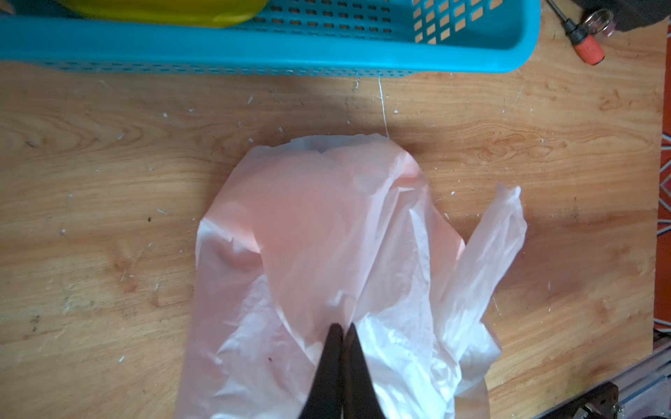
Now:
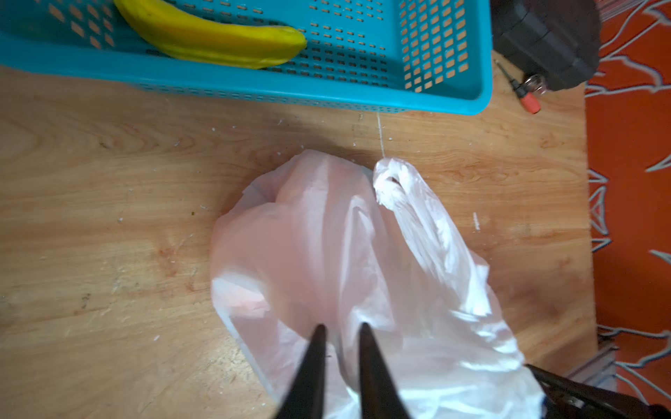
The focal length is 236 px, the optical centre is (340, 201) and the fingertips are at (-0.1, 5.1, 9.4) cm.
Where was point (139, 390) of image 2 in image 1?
[109, 412]
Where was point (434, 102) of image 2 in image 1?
[455, 58]
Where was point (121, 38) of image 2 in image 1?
[27, 2]
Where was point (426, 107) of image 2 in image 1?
[443, 65]
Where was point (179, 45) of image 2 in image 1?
[101, 5]
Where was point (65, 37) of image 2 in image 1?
out of view
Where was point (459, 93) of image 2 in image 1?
[488, 42]
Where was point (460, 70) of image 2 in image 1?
[491, 7]
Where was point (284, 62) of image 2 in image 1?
[249, 18]
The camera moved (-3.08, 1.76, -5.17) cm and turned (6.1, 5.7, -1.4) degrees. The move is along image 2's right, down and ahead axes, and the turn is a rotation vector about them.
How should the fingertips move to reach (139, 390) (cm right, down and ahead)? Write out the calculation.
In image 1: (109, 412)
Lens distortion: small
Corrected for the turn = (109, 412) rotated by (-6.1, -5.7, 1.4) degrees = (17, 486)
Parallax in x = 17 − 139 = -122 px
Pixels from centre = 17 − 340 = -323 px
Depth = (focal length × move right − pixels from centre × move ahead) ÷ parallax = (236 × (-3.08) − (-323) × (-5.17)) ÷ (-122) = (-726.88 − 1669.91) ÷ (-122) = -2396.79 ÷ (-122) = 19.6 cm
Right of the camera ≈ -16.7 cm
Down from the camera ≈ 14.7 cm
Offset = (right, down, depth) − fingertips = (-16.7, 14.7, 19.6) − (-0.1, 5.1, 9.4) = (-16.6, 9.6, 10.2) cm
If I closed now, would that point be between the fingertips? no
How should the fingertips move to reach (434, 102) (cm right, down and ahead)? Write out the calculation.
In image 1: (455, 58)
Lens distortion: small
Corrected for the turn = (455, 58) rotated by (-6.1, -5.7, 1.4) degrees = (425, 98)
Parallax in x = 425 − 434 = -9 px, too small to triangulate
Depth by eye ≈ 20.1 cm
Right of the camera ≈ 8.0 cm
Down from the camera ≈ -7.9 cm
Offset = (right, down, depth) − fingertips = (8.0, -7.9, 20.1) − (-0.1, 5.1, 9.4) = (8.1, -13.0, 10.7) cm
If I closed now, would that point be between the fingertips? no
